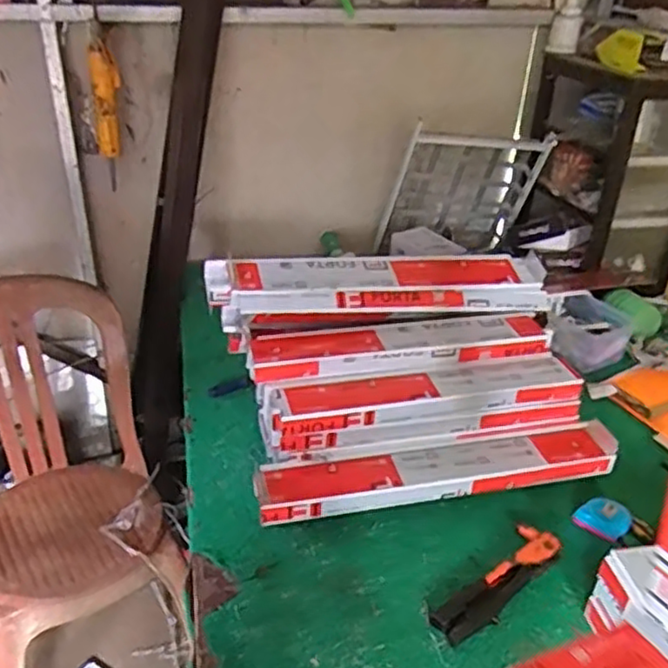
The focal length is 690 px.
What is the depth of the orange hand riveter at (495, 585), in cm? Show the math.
Edges: (444, 634), (547, 531)
Real size ≈ 20.6 cm
Size in pixels = sqrt((547 - 444)^2 + (634 - 531)^2) = 146 px
Depth = focal length * real size / size in pixels = 690 * 20.6 / 146 = 97.4 cm
